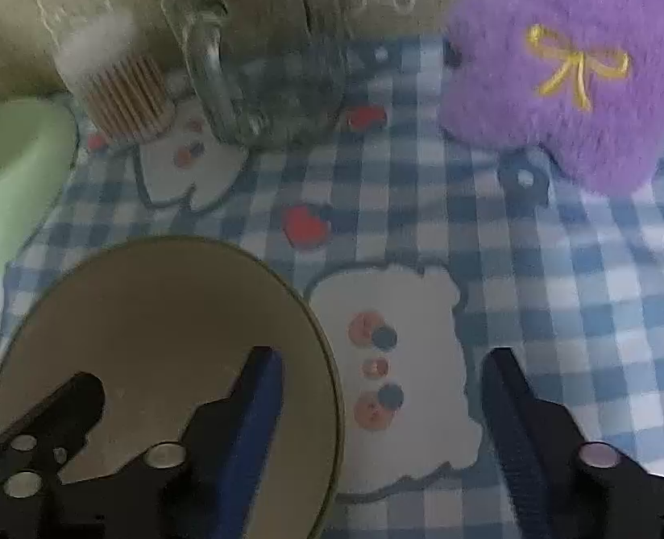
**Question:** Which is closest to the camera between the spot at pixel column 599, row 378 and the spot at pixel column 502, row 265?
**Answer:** spot at pixel column 599, row 378

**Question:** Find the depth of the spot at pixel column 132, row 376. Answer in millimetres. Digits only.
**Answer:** 167

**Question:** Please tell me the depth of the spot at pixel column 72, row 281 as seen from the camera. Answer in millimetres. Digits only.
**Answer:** 163

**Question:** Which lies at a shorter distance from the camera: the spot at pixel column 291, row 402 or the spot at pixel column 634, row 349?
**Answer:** spot at pixel column 291, row 402

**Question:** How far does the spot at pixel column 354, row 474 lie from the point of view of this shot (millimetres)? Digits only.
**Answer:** 180

